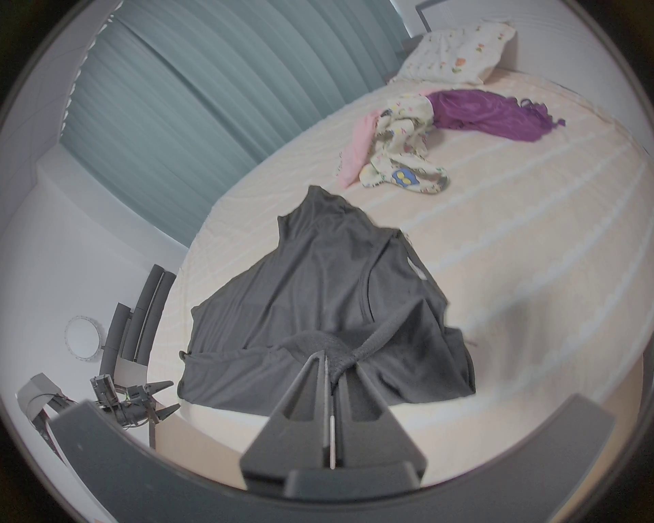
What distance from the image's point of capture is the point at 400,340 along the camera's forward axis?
0.155m

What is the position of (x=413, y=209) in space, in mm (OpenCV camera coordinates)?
(133, -80, 247)

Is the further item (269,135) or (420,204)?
(269,135)

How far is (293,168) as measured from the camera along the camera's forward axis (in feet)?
2.068

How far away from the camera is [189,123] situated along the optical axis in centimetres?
99.7

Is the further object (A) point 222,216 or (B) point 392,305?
(A) point 222,216

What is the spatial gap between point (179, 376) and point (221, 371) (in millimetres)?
264

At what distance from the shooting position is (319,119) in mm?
1165

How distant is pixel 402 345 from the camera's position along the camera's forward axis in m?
0.153

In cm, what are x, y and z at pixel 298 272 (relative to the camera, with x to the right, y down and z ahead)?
(-4.8, 1.8, 30.0)

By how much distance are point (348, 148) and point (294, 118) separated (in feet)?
3.953

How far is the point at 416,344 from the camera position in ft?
0.488

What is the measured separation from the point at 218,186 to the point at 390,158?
72.22 inches

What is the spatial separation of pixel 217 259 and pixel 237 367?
1.393 ft

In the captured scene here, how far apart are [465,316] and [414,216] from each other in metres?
0.155

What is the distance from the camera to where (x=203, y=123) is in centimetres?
103.4

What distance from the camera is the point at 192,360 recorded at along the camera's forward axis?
0.328 meters

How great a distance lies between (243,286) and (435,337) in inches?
14.63

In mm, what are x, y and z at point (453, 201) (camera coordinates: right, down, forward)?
(185, -89, 215)

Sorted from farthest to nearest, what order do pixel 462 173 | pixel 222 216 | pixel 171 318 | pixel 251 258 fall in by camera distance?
pixel 222 216 > pixel 171 318 > pixel 251 258 > pixel 462 173

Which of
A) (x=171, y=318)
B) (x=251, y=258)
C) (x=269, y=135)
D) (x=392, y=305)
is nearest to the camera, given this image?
(x=392, y=305)

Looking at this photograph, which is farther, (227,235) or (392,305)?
(227,235)

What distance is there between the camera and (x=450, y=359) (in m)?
0.124
